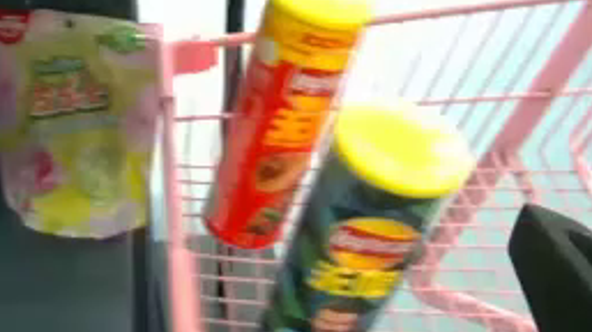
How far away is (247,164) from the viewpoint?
0.541m

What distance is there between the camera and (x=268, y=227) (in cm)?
58.3

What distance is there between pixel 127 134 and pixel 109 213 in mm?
78

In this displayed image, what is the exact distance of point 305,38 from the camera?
476mm

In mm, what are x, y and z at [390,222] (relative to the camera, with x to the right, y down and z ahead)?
(45, 29, 385)

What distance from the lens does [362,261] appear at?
0.406 metres

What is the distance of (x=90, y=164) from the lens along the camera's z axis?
669mm

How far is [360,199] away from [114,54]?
34.5 cm

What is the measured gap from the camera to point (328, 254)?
405mm

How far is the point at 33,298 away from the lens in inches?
25.48

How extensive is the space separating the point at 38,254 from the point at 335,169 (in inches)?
16.06

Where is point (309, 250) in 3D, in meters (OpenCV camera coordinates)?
(0.007, 0.046, 0.414)

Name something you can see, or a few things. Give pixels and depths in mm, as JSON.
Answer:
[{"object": "yellow lid", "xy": [319, 8], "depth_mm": 472}, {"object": "dark green yellow-lidded tube", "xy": [355, 254], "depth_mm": 401}]

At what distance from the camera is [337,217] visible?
1.278 ft
